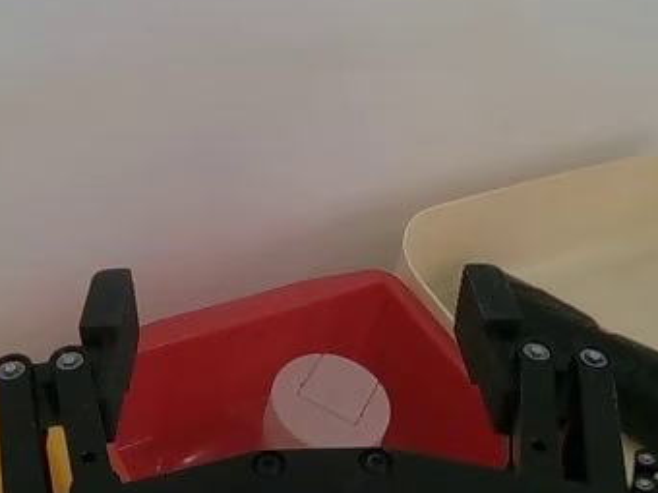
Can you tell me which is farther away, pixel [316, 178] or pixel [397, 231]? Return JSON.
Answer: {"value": "pixel [397, 231]"}
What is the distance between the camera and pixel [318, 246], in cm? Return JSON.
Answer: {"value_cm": 45.5}
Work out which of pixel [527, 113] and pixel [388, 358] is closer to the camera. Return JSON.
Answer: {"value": "pixel [388, 358]"}
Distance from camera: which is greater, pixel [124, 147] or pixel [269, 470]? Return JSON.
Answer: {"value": "pixel [124, 147]"}
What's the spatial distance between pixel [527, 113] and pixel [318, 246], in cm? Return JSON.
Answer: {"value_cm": 16.1}
